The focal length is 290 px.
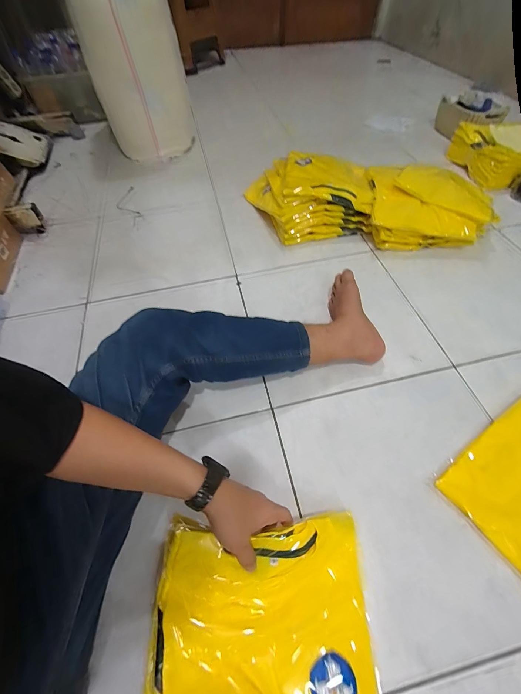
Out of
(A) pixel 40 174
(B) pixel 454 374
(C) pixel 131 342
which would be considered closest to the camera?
(C) pixel 131 342

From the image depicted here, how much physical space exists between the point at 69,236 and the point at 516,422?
1.254m

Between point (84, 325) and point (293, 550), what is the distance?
0.669 m

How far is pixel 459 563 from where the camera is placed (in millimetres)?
422

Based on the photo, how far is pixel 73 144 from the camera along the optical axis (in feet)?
4.256

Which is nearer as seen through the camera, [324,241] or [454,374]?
[454,374]

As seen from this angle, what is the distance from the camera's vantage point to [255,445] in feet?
1.785

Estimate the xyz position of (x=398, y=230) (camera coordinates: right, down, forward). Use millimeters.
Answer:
(372, -316, 782)

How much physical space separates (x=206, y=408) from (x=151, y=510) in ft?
0.637

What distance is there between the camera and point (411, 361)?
0.622m

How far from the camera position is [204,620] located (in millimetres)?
357

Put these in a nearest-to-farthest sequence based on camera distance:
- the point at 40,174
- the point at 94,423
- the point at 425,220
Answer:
the point at 94,423, the point at 425,220, the point at 40,174

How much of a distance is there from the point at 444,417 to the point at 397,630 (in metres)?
0.338

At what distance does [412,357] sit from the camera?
0.627 meters

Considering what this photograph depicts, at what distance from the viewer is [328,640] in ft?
1.210

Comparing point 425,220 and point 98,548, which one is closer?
point 98,548

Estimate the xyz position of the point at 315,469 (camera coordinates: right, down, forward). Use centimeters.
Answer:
(9.8, 21.9, 51.4)

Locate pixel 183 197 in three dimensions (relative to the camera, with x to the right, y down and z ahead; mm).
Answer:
(-267, -519, 1006)

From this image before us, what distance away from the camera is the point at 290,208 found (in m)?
0.810

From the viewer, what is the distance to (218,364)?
19.50 inches

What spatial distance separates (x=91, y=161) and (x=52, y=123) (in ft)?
0.835

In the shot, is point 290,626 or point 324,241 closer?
point 290,626

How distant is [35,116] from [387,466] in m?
1.797
